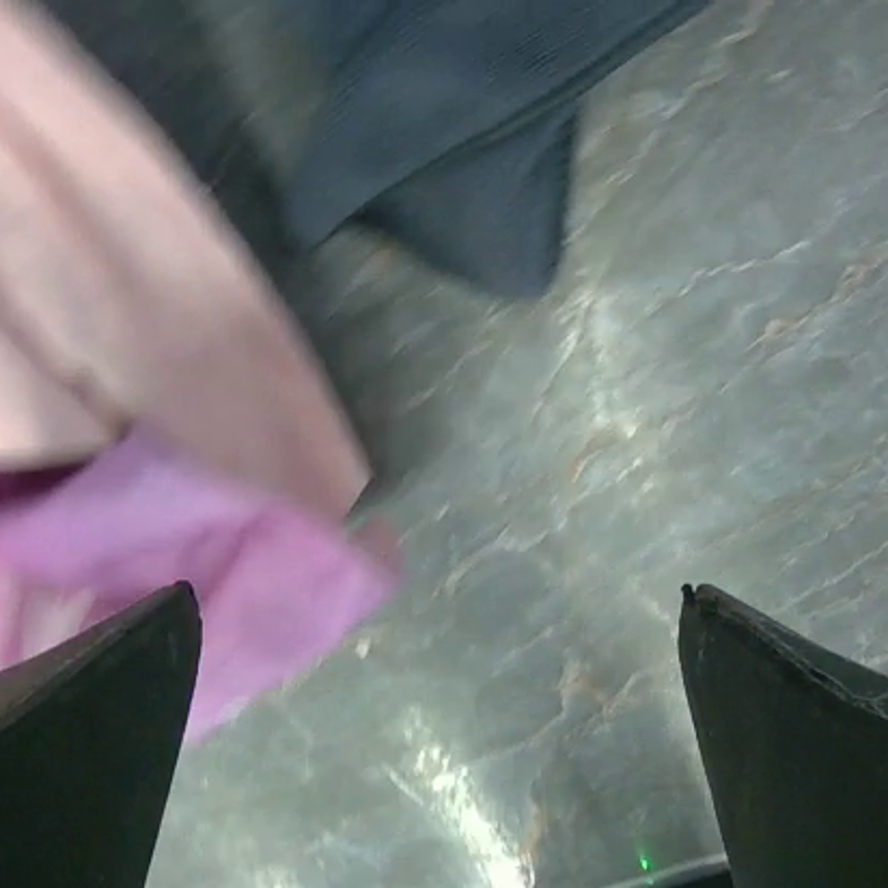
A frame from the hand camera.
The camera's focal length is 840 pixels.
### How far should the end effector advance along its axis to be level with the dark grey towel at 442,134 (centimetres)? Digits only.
10

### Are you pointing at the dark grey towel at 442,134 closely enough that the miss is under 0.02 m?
No.

